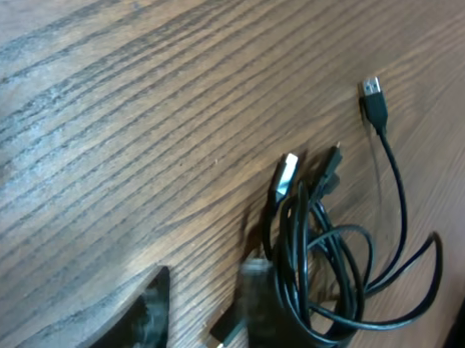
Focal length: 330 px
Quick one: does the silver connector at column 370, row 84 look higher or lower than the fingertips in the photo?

Higher

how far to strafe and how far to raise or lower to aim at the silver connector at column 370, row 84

Right by 0.137 meters, then up by 0.014 meters

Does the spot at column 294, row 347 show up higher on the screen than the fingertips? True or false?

False

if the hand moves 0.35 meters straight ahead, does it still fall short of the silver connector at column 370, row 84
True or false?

False

